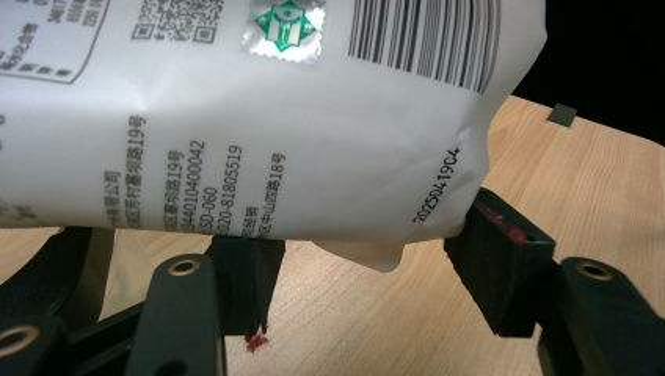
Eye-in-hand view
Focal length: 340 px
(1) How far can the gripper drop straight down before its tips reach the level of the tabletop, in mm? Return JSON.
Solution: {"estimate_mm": 71}
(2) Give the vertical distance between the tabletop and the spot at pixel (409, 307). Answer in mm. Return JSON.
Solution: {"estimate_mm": 0}
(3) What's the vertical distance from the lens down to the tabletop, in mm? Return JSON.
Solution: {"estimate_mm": 150}
